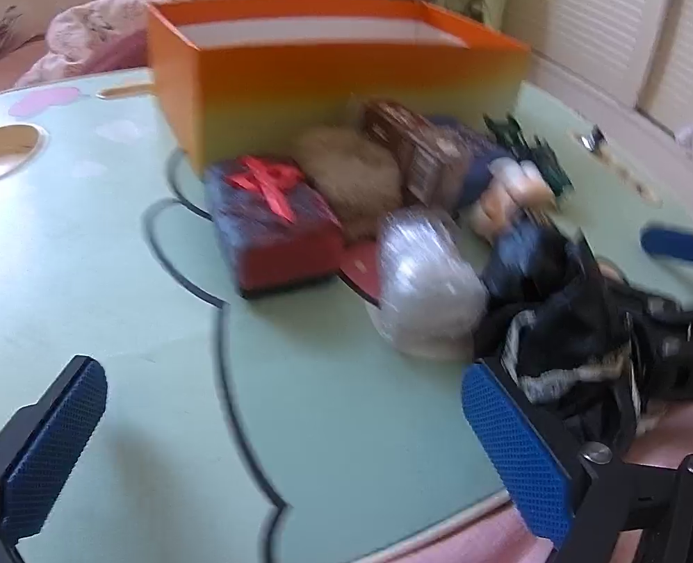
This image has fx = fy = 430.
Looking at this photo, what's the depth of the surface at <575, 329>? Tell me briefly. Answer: Somewhere near 4.2 inches.
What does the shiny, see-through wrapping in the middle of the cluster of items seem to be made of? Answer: clear plastic
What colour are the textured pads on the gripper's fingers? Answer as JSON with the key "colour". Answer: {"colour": "blue"}
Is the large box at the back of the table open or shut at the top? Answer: open
